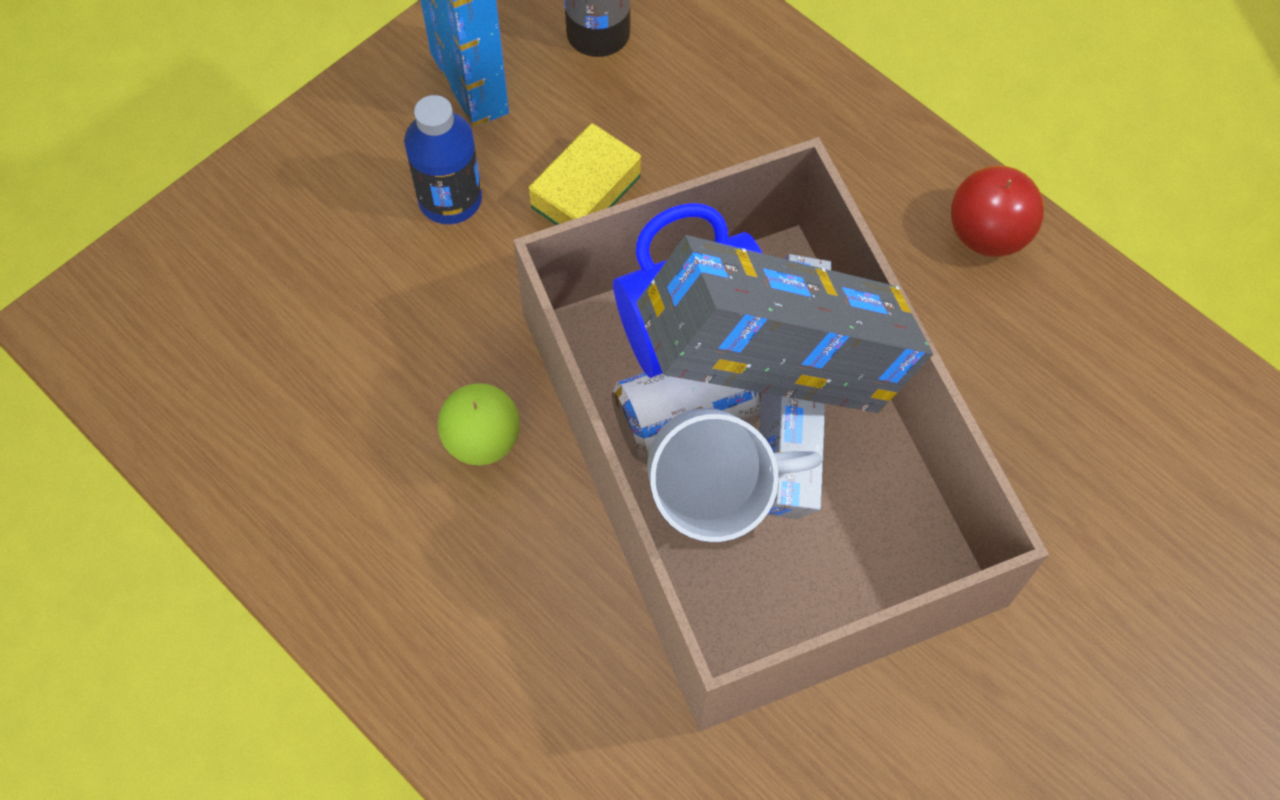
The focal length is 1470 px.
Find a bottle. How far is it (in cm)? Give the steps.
Position in the image: (443, 162)
Edges: (409, 166), (475, 153)
Size in the image = sqrt((475 - 409)^2 + (166 - 153)^2) = 67 px
True size: about 5.6 cm
Depth = focal length * true size / size in the image = 1470 * 5.6 / 67 = 122.9 cm
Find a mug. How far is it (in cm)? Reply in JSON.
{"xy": [717, 474], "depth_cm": 109.6}
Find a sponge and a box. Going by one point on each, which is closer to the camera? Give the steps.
Sponge: at (585, 177), depth: about 125.9 cm
Box: at (780, 327), depth: about 98.7 cm
Compare the depths: 98.7 < 125.9
Closer to the camera: box
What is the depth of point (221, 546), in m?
1.148
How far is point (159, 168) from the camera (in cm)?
213.9
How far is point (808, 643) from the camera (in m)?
0.996
